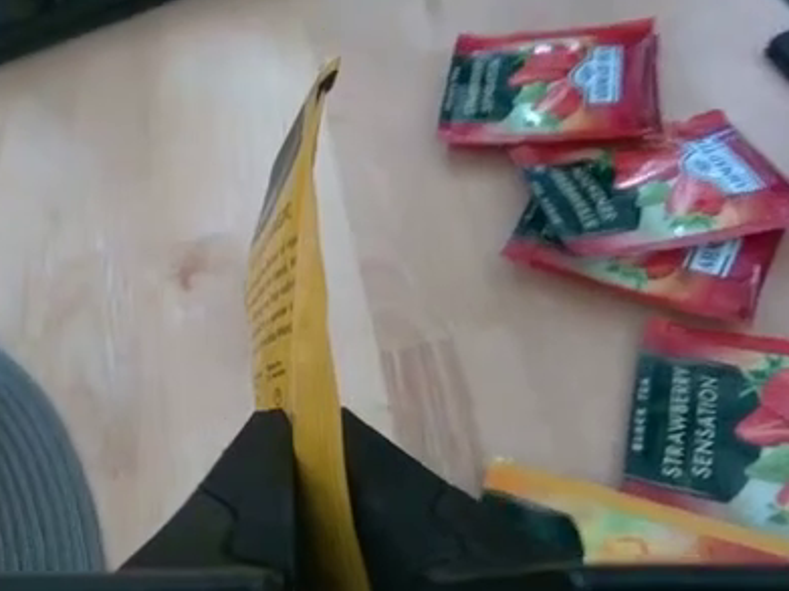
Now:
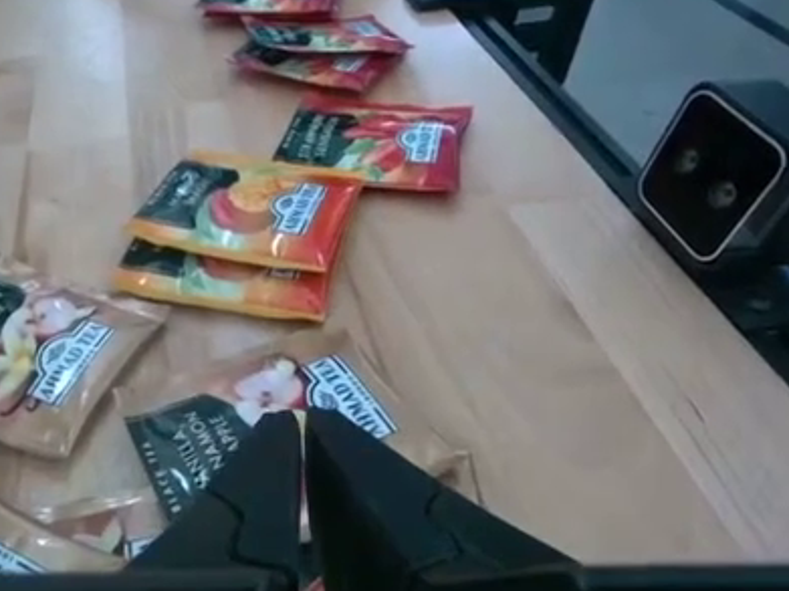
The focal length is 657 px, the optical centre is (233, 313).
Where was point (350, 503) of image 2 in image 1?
on the gripper
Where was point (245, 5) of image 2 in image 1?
[511, 124]
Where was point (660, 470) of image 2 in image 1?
out of view
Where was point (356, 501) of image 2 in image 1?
on the gripper
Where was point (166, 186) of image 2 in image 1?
hidden
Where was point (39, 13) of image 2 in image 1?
[224, 142]
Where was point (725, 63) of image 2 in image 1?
out of view
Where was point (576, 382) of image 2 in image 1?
out of view
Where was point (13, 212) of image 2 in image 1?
hidden
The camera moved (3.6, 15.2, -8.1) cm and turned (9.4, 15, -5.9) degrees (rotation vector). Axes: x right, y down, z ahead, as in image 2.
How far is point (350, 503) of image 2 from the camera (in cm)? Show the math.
Match in image 1: it moves with the camera, so can't triangulate
Estimated depth ≈ 7.9 cm
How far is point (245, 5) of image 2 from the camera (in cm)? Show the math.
Match in image 1: (511, 124)
Lens distortion: small
With the camera's turn undone = (511, 124) rotated by (-9.4, -15, 5.9) degrees = (330, 264)
Disparity in y = 264 − 5 = 259 px
Pixels from centre = 264 − 313 = -49 px
Depth = (focal length × move down − pixels from centre × move ahead) ÷ disparity = (657 × 15.2 − (-49) × (-8.1)) ÷ 259 = (9986.4 − 396.9) ÷ 259 = 9589.5 ÷ 259 = 37.0 cm
